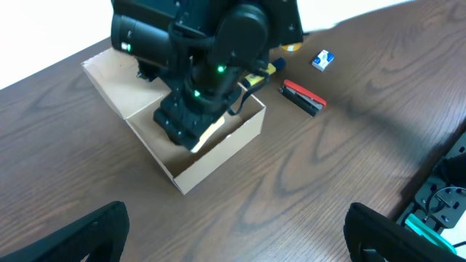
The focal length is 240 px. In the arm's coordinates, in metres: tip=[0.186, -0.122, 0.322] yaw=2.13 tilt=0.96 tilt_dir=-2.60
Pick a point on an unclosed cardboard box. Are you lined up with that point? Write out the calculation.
Unclosed cardboard box: pixel (133, 97)
Spot straight below the gripper: (230, 249)
Gap right in the picture ≈ -0.171 m
Gap up in the picture ≈ 0.233 m
Picture right, in the arm's axes = (cos(yaw), sin(yaw)) = (cos(2.13), sin(2.13)) = (-0.531, 0.848)
Picture up, in the arm's axes = (-sin(yaw), cos(yaw)) = (-0.848, -0.531)
Move = gap right · picture right + gap up · picture up = -0.171 · (-0.531, 0.848) + 0.233 · (-0.848, -0.531) = (-0.107, -0.269) m
Goal = tip + move = (0.186, -0.122) + (-0.107, -0.269) = (0.079, -0.391) m
Distance to move = √((-0.107)² + (-0.269)²) = 0.289 m
Lined up (within 0.02 m)? 0.289 ≥ 0.02, so no
